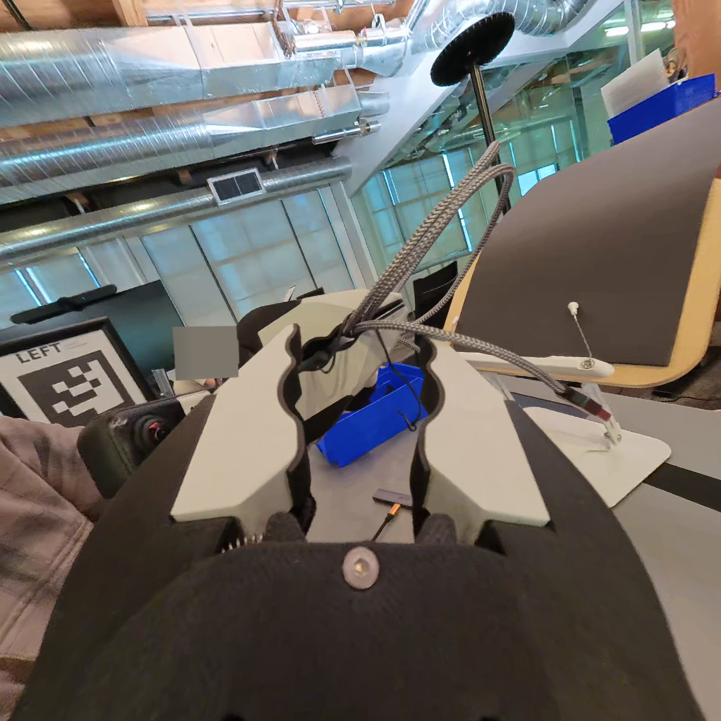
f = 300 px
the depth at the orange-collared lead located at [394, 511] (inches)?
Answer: 18.2
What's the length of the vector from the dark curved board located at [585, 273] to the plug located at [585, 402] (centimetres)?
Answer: 19.2
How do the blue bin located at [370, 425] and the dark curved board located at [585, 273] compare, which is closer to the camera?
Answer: dark curved board
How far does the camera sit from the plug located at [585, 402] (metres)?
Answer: 0.285
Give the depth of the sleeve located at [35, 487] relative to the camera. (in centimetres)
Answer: 30.6
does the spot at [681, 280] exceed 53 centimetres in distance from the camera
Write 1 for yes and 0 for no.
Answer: 0
